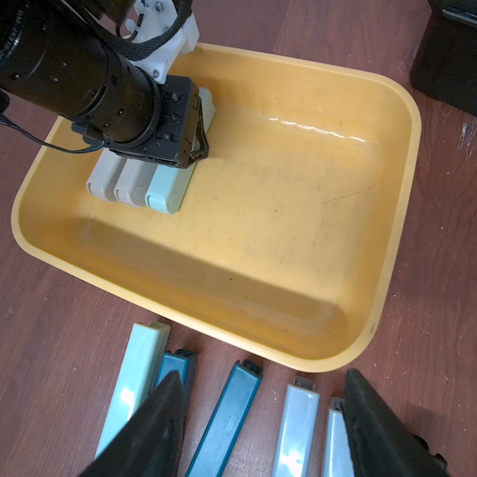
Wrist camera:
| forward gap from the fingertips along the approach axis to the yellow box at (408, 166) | 15.7 centimetres |
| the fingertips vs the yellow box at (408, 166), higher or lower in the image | lower |
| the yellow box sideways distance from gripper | right by 11.4 centimetres |
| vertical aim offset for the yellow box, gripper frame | up by 3.7 centimetres |
